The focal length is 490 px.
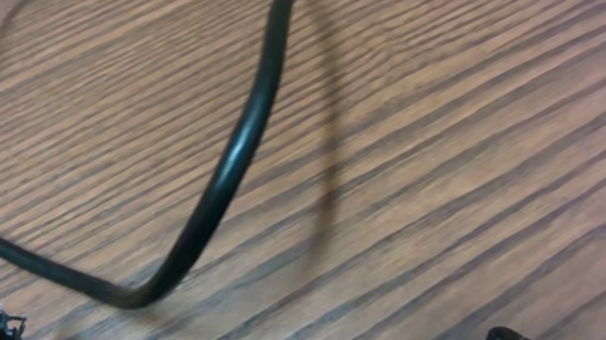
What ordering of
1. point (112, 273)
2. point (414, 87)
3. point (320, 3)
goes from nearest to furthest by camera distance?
point (112, 273) < point (414, 87) < point (320, 3)

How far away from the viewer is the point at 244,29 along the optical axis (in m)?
0.167

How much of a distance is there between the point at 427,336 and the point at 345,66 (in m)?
0.084

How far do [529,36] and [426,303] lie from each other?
93 mm

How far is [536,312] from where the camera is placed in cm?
11.0

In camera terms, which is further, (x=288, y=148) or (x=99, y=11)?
(x=99, y=11)

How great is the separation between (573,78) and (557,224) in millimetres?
49

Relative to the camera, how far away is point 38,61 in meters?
0.164

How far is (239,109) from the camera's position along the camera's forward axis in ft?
0.480

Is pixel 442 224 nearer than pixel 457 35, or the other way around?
pixel 442 224

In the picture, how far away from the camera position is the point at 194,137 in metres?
0.141

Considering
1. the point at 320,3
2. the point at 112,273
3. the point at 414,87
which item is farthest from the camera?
the point at 320,3

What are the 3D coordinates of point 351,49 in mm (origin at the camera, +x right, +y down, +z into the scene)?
(15, -38, 158)

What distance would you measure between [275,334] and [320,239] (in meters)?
0.026

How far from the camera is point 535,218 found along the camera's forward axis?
0.123 m

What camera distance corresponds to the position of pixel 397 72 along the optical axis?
152 mm

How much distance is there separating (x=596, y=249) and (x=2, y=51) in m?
0.196

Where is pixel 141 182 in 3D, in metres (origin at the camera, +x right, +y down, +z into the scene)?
(-0.046, 0.004, 0.133)

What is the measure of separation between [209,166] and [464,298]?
73 mm

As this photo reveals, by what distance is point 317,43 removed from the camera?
0.160 m

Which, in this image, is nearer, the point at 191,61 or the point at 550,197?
the point at 550,197

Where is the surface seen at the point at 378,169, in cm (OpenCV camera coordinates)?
(2.0, 0.0, 13.2)

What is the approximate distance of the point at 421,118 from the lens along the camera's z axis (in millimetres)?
141
